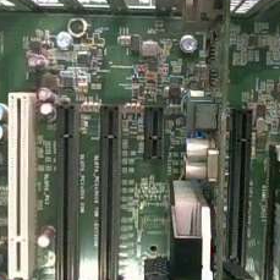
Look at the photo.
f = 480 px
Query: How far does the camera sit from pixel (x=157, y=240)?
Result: 23.6 cm.
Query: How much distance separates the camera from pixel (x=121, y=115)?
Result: 23.1 cm.
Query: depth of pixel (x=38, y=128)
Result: 23.1 cm.
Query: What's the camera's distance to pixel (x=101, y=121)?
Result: 23.1 cm.
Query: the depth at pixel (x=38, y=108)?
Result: 22.8 cm.
